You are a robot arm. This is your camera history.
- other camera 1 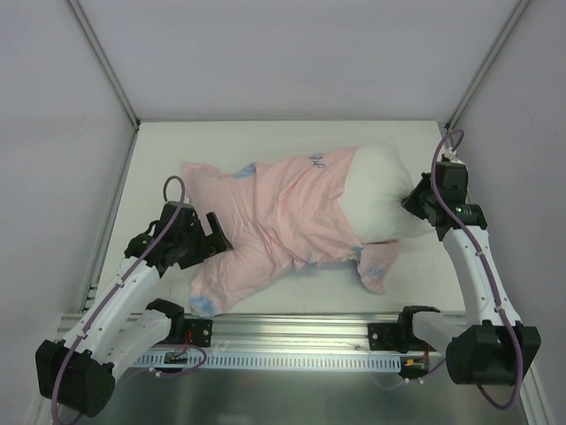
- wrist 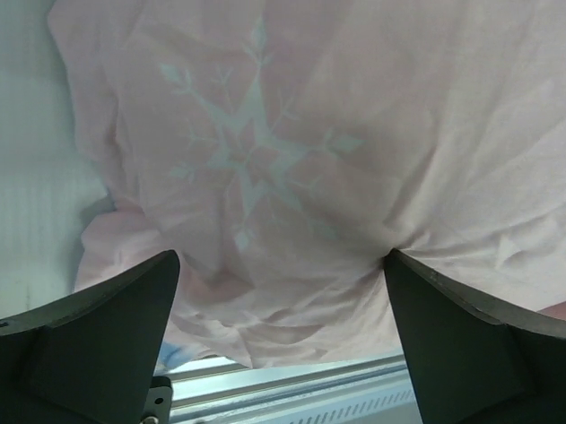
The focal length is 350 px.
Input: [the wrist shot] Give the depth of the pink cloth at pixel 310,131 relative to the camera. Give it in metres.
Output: 0.128 m
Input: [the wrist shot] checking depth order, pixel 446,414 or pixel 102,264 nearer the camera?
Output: pixel 446,414
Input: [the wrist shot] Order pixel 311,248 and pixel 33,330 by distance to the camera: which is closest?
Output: pixel 33,330
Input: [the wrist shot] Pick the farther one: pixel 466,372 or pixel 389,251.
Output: pixel 389,251
